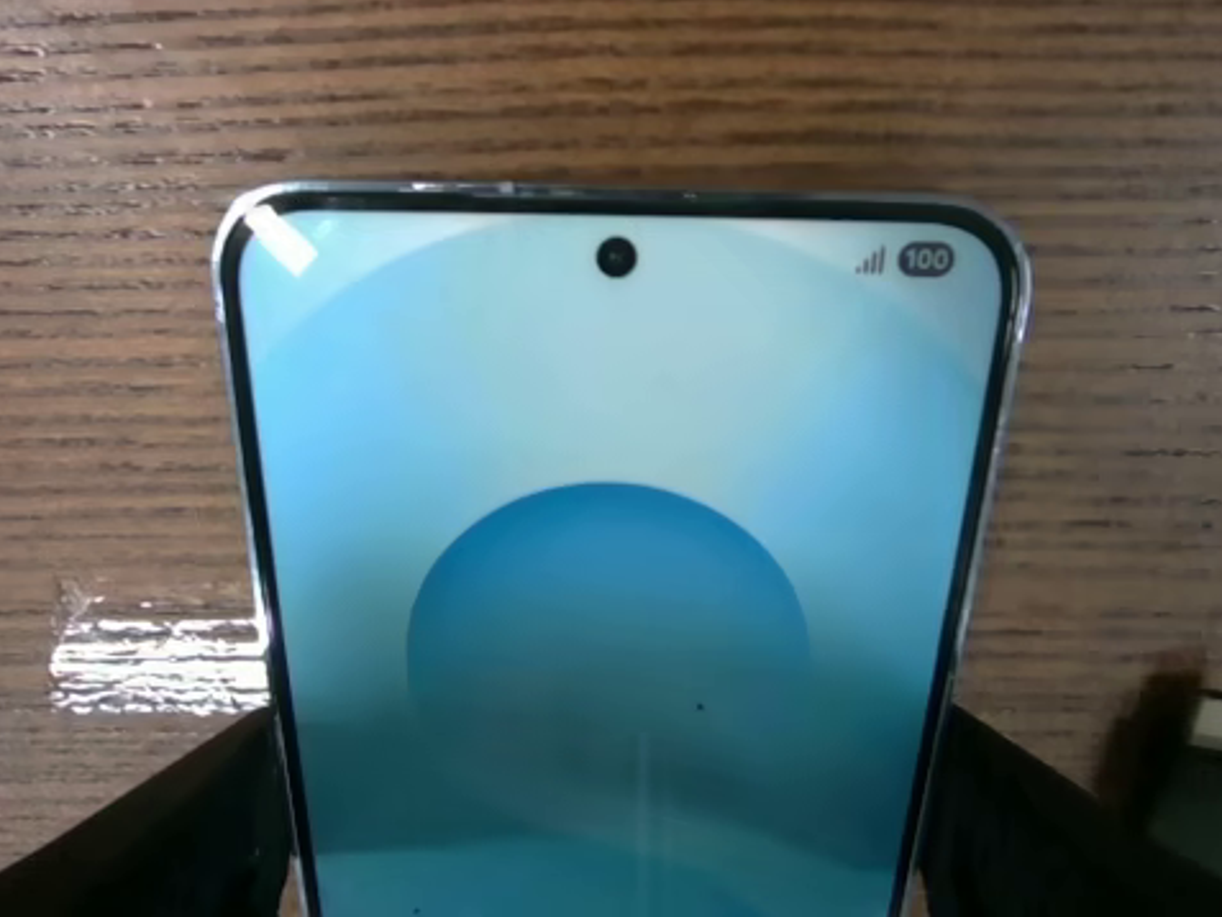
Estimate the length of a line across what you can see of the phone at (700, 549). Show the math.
True size ≈ 6.9 cm
Edge pixels: (252, 549), (974, 549)
Apparent size = 974 − 252 = 722 px
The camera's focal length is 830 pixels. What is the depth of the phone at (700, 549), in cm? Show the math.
Depth = focal length × true size ÷ apparent size = 830 × 6.9 ÷ 722 = 7.9 cm
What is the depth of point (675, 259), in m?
0.071
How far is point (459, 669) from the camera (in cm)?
8.3
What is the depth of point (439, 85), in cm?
7.5
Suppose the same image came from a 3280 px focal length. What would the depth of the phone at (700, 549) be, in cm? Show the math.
Depth = focal length × true size ÷ apparent size = 3280 × 6.9 ÷ 722 = 31.3 cm
